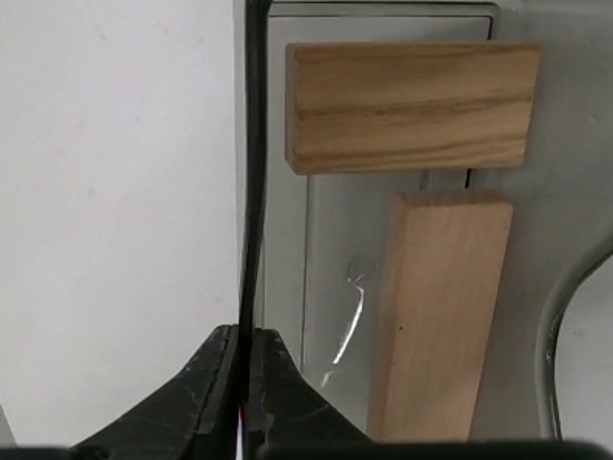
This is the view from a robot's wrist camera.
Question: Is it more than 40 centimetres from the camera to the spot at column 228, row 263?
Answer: no

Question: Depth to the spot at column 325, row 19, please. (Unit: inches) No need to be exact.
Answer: about 7 inches

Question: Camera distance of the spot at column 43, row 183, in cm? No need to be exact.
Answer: about 34 centimetres

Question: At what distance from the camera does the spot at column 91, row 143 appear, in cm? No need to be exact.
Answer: about 31 centimetres

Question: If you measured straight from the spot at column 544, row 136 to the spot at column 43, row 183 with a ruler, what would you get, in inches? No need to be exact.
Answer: about 11 inches

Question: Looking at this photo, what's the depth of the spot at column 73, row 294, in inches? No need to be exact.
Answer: about 14 inches

